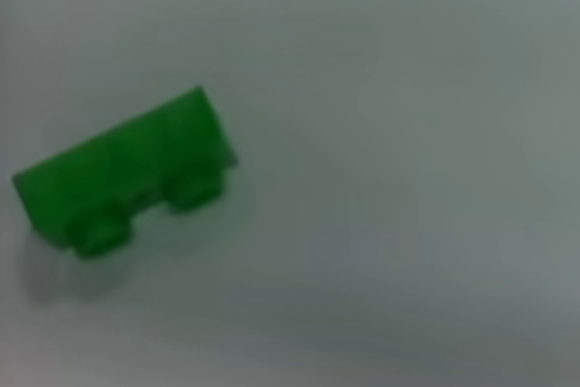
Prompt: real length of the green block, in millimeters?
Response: 31 mm

